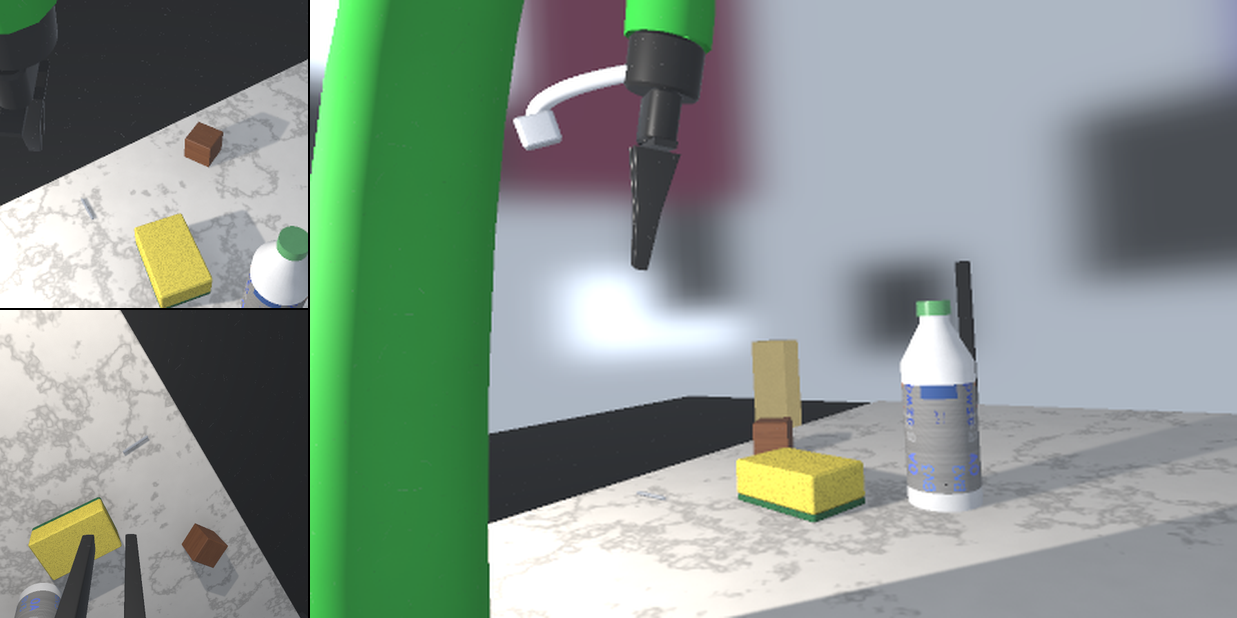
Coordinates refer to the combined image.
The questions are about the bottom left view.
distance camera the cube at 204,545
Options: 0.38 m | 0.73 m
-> 0.38 m
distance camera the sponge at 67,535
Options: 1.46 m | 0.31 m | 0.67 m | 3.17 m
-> 0.31 m
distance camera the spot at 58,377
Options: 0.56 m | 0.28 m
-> 0.28 m
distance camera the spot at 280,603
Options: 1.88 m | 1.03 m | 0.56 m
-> 0.56 m
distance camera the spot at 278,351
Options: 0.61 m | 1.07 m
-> 1.07 m
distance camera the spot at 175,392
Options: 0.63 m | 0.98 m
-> 0.98 m
